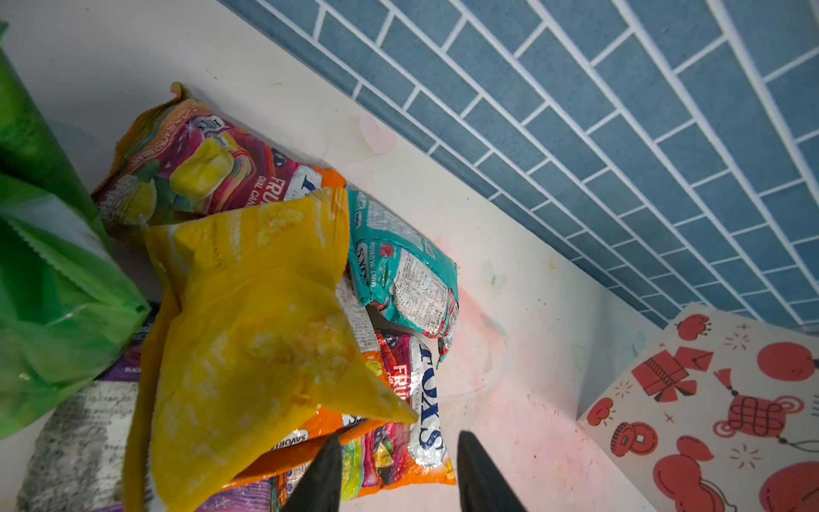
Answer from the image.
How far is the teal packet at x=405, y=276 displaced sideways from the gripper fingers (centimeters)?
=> Best guess: 0.8 cm to the right.
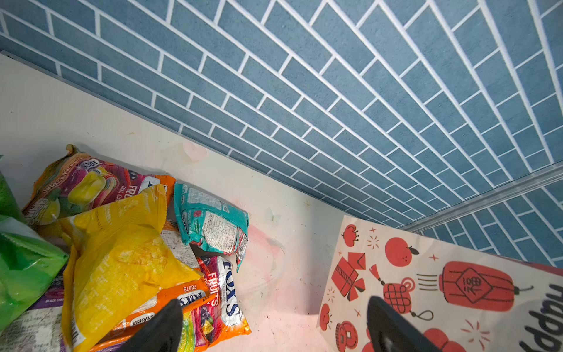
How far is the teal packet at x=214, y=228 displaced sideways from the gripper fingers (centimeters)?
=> Best guess: 9.1 cm to the left.
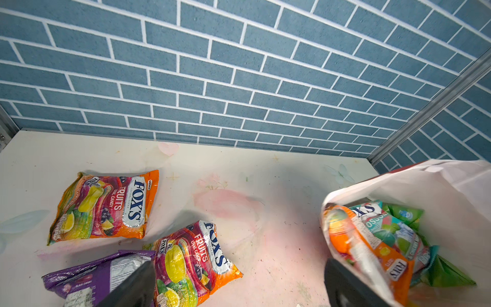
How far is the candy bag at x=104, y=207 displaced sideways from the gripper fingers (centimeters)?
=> Best guess: 23.1 cm to the left.
